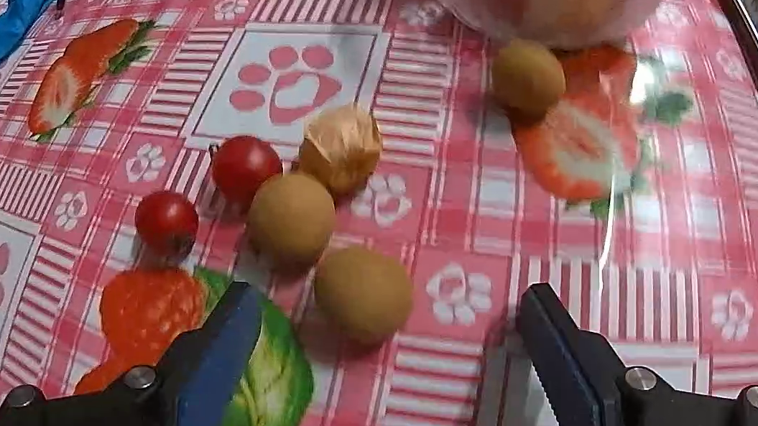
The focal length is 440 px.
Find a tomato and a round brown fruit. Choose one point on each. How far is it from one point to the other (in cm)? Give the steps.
Tomato: pixel (245, 162), depth ≈ 13.4 cm
Round brown fruit: pixel (365, 295), depth ≈ 10.6 cm
Difference across the image ≈ 5.1 cm
Depth difference = 13.4 − 10.6 = 2.8 cm
Straight-line distance = √(difference across the image² + depth difference²) = √(5.1² + 2.8²) = 5.8 cm
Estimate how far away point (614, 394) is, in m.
0.066
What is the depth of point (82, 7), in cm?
23.6
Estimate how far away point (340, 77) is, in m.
0.173
